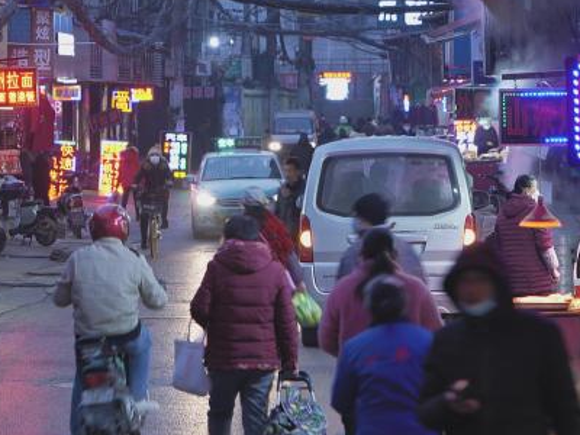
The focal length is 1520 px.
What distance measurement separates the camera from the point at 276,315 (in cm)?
870

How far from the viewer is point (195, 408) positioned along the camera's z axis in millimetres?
11753

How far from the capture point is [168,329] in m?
16.4

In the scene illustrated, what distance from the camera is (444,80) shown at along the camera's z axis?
49789 mm

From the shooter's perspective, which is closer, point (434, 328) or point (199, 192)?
point (434, 328)

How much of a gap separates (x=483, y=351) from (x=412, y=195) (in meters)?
9.96

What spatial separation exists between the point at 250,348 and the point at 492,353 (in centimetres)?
344

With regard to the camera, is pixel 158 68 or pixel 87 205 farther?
pixel 158 68

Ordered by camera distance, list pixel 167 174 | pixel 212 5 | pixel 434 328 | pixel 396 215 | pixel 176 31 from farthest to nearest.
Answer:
pixel 212 5
pixel 176 31
pixel 167 174
pixel 396 215
pixel 434 328

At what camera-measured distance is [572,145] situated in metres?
10.7

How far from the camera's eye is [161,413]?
1147 centimetres

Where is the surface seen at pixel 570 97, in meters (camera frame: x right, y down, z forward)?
(1.94, -0.83, 10.58)

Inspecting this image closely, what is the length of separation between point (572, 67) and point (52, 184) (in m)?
23.5

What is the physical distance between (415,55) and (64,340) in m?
58.4

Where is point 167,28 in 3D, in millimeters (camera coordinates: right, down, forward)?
(-3707, -5730, 45698)

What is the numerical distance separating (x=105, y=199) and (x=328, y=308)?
77.3 ft

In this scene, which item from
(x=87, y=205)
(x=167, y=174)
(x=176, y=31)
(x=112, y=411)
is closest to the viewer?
(x=112, y=411)

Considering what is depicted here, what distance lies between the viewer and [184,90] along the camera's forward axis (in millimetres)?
60702

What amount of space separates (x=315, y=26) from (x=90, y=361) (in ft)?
222

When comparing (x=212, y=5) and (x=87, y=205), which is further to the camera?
(x=212, y=5)

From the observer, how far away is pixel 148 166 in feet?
90.3

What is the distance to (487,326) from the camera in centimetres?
530

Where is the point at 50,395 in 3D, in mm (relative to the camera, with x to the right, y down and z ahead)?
(-1960, 1452, 12329)
